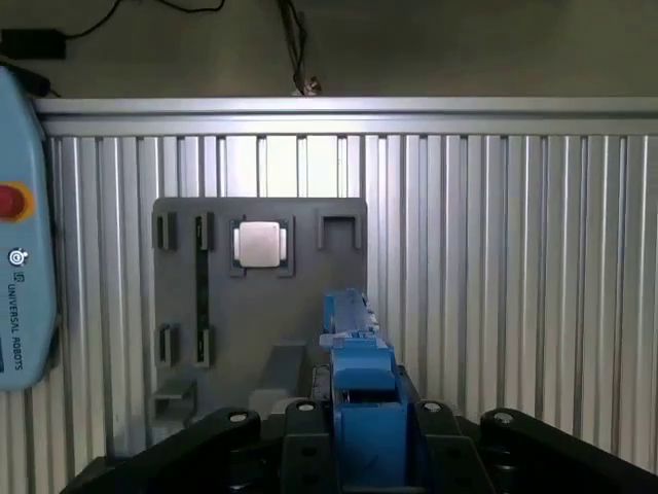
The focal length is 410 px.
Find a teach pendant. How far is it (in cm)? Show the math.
Pixel: (21, 237)
Opposite edges: (28, 98), (28, 387)
Size in the image = 387 - 98 = 289 px
Physical size: about 26.7 cm
Distance from the camera = focal length * physical size / size in the image = 410 * 26.7 / 289 = 37.9 cm
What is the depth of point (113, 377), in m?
0.402
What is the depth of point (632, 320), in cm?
40.5
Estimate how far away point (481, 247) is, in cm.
40.2
